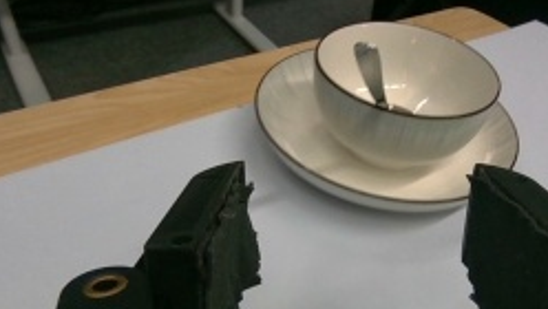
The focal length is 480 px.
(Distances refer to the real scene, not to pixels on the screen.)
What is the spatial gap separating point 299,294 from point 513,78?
32.7 centimetres

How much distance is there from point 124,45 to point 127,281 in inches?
70.62

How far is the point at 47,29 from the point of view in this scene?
1.793 m

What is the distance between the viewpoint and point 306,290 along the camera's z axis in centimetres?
24.9

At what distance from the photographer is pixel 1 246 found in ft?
0.857

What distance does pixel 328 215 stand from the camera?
0.292 meters

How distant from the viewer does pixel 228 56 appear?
1.737m

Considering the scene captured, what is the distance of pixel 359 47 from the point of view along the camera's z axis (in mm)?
331

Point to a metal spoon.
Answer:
(370, 69)

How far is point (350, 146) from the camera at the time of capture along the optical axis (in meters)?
0.294

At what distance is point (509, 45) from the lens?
19.64 inches

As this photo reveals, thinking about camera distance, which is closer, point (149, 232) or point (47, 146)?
point (149, 232)

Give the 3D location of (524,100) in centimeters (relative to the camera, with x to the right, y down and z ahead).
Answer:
(22.5, -4.9, 41.5)

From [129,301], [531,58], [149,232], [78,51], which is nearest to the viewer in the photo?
[129,301]

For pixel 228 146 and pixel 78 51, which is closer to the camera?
pixel 228 146

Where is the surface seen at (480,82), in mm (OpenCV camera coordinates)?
(132, -46, 299)

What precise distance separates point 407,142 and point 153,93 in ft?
0.770

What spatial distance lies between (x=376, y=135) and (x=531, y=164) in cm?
15.4
